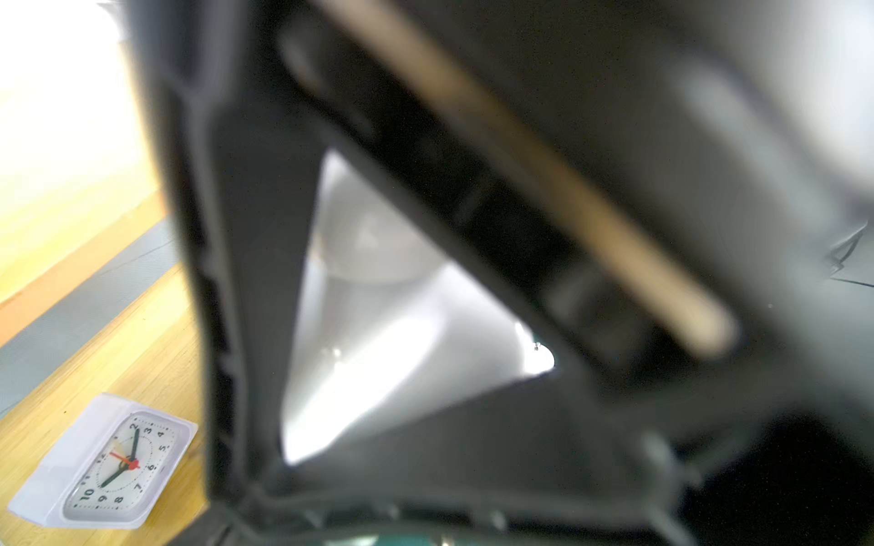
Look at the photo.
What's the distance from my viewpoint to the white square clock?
Its depth is about 0.191 meters.

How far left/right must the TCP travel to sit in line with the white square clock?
It comes to 0.210 meters to the left.

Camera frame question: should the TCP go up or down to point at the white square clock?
It has to go down to point at the white square clock.

